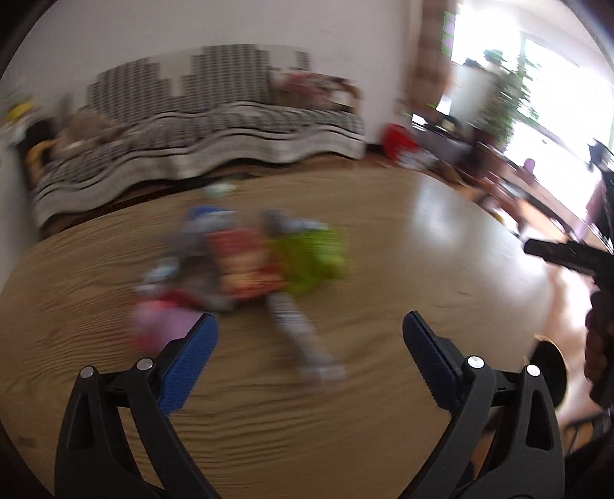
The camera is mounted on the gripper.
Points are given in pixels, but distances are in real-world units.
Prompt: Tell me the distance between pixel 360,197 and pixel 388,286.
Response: ~22 cm.

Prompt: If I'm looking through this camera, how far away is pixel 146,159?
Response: ~68 cm.

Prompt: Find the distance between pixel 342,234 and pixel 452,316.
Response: ~19 cm.

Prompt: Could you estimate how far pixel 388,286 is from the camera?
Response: ~28 cm.

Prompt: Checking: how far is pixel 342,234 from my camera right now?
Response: ~35 cm.

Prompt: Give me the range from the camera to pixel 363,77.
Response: ~159 cm.

